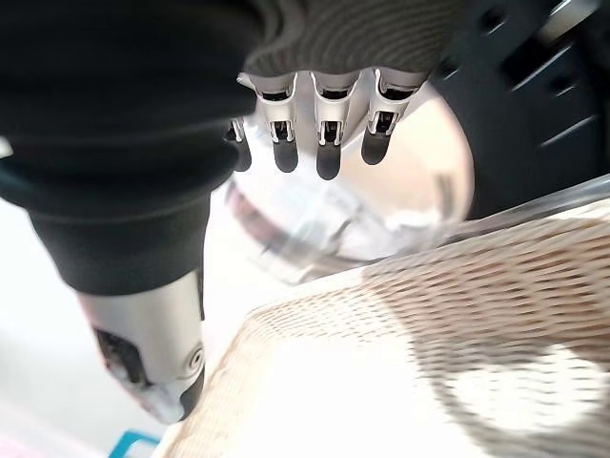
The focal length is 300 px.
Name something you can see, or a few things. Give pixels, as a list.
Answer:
- weave (428, 324)

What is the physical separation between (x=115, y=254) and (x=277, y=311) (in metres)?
0.330

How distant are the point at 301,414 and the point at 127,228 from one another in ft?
1.056

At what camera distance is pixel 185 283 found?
0.082 m

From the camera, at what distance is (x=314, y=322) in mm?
356

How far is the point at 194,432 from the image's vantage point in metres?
0.362

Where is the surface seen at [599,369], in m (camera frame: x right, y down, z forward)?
(0.199, 0.081, 0.190)

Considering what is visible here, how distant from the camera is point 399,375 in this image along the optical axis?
268mm

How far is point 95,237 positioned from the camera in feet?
0.212

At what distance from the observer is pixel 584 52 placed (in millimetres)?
193

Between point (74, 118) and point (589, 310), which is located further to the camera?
point (589, 310)

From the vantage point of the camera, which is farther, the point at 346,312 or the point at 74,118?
the point at 346,312

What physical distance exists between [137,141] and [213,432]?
0.406 m

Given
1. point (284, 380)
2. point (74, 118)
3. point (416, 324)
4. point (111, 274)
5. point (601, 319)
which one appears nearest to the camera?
point (74, 118)

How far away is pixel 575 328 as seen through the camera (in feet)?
0.685

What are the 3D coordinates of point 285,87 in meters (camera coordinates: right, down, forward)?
(-0.002, -0.069, 0.133)

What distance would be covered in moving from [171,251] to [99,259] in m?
0.015

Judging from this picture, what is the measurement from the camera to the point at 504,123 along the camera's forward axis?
237 millimetres
